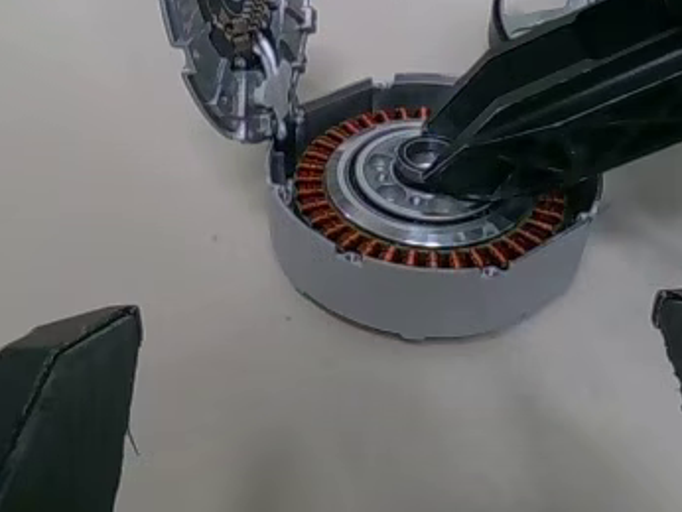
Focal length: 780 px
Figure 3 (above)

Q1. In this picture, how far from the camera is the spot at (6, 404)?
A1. Roughly 7.1 cm from the viewpoint.

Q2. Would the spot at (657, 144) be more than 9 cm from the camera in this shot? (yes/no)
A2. Yes.

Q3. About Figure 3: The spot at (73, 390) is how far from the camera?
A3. I'd estimate 7.8 cm.

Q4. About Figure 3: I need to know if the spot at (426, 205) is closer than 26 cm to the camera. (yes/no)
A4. Yes.

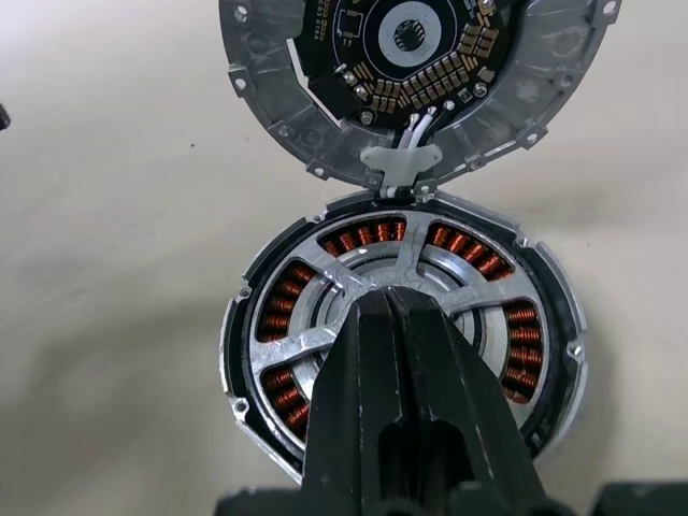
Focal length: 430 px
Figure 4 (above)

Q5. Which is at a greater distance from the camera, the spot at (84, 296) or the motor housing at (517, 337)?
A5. The spot at (84, 296) is the farther one.

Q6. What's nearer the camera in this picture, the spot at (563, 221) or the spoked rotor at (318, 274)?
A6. Looks like the spoked rotor at (318, 274).

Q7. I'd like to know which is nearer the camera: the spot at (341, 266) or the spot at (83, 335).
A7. The spot at (341, 266) is nearer.

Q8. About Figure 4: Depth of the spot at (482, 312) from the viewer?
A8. Its depth is about 10.5 cm.

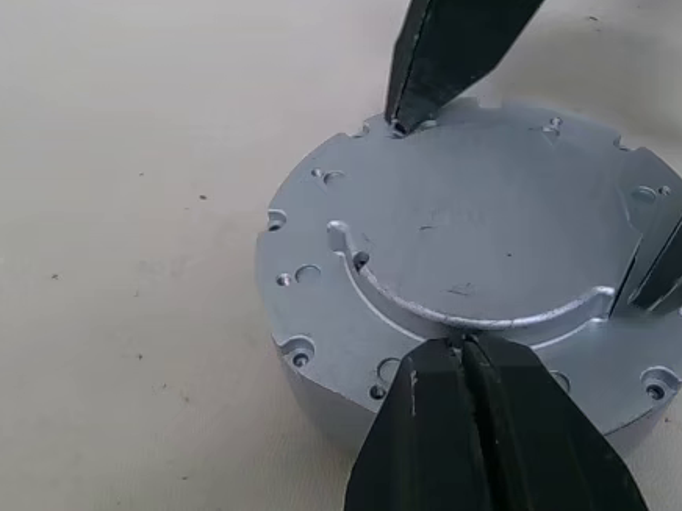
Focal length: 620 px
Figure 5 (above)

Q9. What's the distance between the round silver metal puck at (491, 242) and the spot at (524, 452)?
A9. 5.7 cm or so.

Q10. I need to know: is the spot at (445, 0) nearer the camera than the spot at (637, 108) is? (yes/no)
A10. Yes.

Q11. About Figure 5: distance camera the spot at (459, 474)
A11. I'd estimate 6.2 cm.

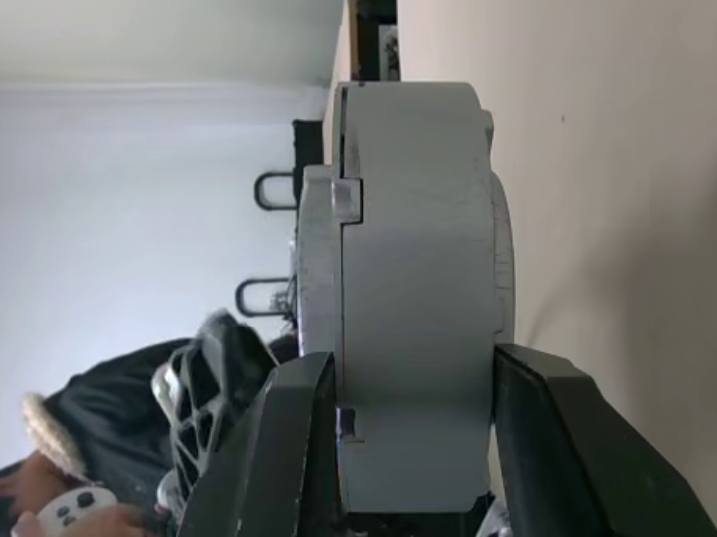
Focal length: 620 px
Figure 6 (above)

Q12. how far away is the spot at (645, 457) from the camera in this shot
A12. Roughly 6.8 cm.

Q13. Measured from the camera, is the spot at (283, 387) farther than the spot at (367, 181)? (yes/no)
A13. No.

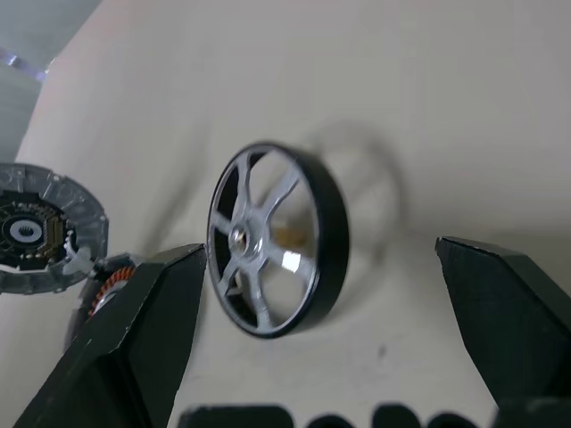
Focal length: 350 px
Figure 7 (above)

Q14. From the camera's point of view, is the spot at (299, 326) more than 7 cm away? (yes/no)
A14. Yes.

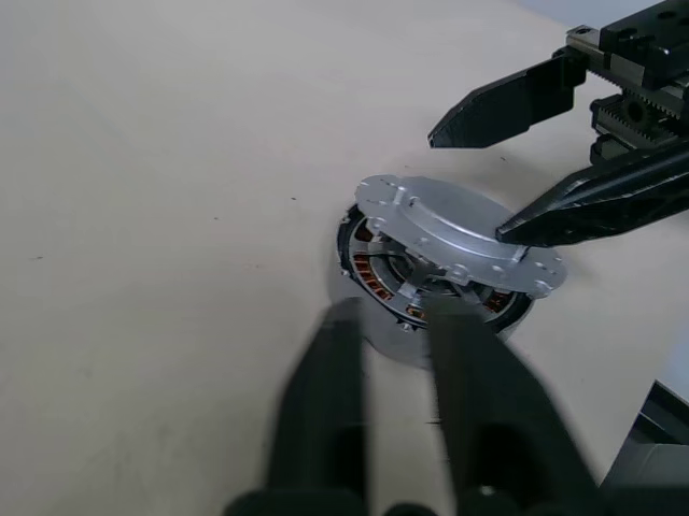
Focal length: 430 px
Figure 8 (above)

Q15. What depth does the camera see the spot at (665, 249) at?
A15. Estimated at 24.2 cm.

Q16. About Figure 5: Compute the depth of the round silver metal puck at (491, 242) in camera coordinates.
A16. Roughly 11.5 cm.

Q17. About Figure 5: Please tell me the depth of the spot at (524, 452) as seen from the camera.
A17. 6.3 cm from the camera.

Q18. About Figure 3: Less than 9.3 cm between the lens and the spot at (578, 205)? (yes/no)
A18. No.

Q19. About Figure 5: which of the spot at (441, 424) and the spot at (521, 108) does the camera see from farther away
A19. The spot at (521, 108), it's more distant.

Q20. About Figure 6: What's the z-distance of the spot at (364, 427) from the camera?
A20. About 9.9 cm.

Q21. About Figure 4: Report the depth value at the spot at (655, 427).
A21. The camera is 11.1 cm from the spot at (655, 427).

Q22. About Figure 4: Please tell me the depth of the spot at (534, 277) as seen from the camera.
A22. Maybe 10.8 cm.

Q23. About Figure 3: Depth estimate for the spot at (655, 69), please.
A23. It's 16.1 cm away.

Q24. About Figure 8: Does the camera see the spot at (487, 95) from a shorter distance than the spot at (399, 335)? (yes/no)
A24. No.

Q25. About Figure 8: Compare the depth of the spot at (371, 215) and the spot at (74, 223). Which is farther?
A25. My answer is the spot at (74, 223).

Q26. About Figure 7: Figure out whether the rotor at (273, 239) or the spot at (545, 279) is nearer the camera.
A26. The spot at (545, 279), by the look of it.

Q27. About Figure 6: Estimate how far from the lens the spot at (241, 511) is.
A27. The camera is 6.1 cm from the spot at (241, 511).

